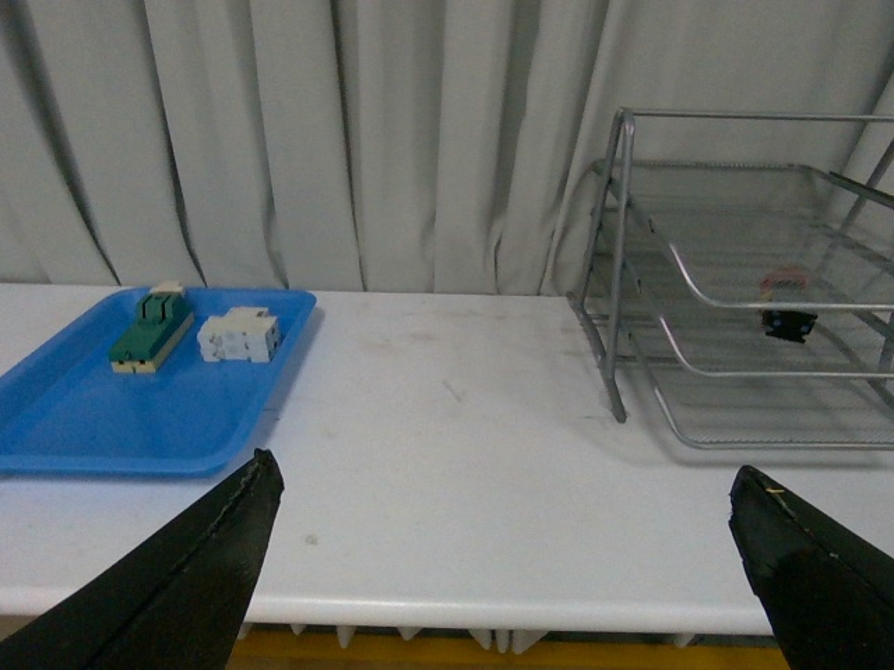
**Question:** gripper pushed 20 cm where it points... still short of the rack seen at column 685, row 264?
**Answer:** Yes.

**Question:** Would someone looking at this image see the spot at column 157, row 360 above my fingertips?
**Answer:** Yes.

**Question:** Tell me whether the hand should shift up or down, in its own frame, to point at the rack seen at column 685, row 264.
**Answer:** It's down.

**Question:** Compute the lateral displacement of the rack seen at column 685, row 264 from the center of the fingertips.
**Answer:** That's 17.2 cm to the right.

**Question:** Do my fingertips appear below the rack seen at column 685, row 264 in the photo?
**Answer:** Yes.

